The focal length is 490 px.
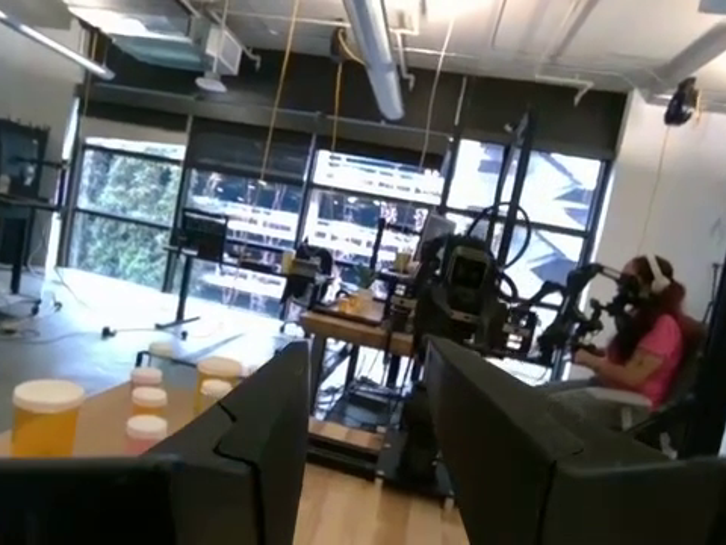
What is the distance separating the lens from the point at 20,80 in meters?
3.80

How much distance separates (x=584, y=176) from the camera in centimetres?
410.9

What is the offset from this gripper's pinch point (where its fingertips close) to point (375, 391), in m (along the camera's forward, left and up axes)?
(3.155, -0.077, -0.769)

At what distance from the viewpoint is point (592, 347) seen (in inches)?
94.81

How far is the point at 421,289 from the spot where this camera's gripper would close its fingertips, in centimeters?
52.4

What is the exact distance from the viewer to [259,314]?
173.92 inches

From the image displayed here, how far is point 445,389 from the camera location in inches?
3.70

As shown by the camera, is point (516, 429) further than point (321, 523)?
No

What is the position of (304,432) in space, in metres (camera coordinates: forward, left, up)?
(0.090, 0.011, -0.030)

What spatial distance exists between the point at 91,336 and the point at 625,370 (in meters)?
3.47

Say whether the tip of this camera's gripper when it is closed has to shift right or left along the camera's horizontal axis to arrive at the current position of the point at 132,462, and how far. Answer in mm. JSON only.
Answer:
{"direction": "left", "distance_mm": 18}

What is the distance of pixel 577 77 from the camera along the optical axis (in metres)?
4.05

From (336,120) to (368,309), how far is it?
2.53 metres

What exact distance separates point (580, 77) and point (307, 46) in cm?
226.6

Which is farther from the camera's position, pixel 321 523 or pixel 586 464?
pixel 321 523

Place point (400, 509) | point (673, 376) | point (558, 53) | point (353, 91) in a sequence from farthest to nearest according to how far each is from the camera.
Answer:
point (353, 91) → point (558, 53) → point (673, 376) → point (400, 509)

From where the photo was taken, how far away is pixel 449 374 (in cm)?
9.1

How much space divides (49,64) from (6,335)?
94.79 inches

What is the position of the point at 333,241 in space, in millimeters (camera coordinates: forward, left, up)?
(4429, 277, 279)

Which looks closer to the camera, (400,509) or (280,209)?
(400,509)

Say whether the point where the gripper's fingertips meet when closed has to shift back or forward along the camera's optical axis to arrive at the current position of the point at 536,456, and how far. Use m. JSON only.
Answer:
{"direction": "back", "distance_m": 0.047}

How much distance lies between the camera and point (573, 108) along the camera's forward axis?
418.0cm

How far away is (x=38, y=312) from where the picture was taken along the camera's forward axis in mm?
3815

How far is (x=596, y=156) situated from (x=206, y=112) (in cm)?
345.5

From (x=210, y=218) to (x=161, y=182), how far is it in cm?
82.9

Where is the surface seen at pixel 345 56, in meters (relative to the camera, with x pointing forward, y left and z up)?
(4.203, 0.158, 1.847)

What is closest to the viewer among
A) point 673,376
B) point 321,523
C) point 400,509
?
point 321,523
